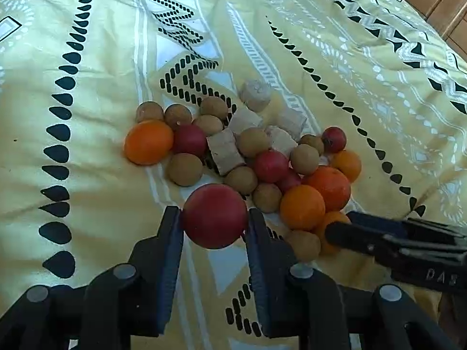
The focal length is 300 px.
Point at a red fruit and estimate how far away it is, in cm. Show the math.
Pixel: (215, 213)
Edges: (181, 216), (247, 216)
Size in the image = 247 - 181 = 66 px
Actual size ≈ 2.5 cm
Depth = focal length · actual size / size in the image = 300 · 2.5 / 66 = 11.4 cm
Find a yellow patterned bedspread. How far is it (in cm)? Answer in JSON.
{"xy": [74, 158], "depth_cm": 18.8}
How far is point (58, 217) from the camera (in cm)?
14.4
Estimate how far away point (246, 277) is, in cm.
17.5
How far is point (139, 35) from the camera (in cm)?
29.6
